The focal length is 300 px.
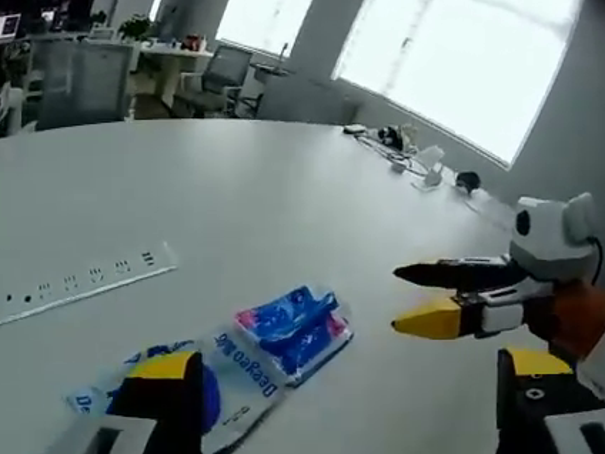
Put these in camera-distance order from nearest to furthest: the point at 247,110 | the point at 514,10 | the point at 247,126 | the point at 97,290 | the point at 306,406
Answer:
the point at 306,406 < the point at 97,290 < the point at 247,126 < the point at 514,10 < the point at 247,110

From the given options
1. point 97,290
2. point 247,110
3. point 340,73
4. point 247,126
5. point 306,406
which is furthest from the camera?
point 247,110

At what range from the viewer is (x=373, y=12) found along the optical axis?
2.113m

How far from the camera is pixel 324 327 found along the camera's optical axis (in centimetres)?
37.3

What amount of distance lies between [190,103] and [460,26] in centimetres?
240.6

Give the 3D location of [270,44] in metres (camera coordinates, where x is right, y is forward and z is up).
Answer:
(-0.442, 3.003, 2.069)

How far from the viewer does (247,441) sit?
23.6cm

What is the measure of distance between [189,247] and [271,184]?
0.999 ft

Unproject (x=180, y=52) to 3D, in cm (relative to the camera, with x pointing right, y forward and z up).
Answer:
(-135.0, 258.7, 178.4)

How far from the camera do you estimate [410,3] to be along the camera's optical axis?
1.881m

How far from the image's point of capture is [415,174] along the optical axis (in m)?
1.178

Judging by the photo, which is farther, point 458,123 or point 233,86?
point 233,86

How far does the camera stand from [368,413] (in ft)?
0.965

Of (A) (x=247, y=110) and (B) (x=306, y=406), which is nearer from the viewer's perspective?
(B) (x=306, y=406)

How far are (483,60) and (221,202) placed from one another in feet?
7.007

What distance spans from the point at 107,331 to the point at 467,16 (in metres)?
2.606

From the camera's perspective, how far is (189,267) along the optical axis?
407 millimetres

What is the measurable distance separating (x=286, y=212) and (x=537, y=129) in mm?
1907

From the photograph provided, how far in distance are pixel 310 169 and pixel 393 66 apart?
1.865 m

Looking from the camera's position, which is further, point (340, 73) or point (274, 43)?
point (274, 43)

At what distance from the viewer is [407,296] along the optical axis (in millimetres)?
497

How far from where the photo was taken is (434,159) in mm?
1403

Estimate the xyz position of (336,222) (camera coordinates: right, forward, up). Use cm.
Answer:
(7.1, 64.2, 1.1)
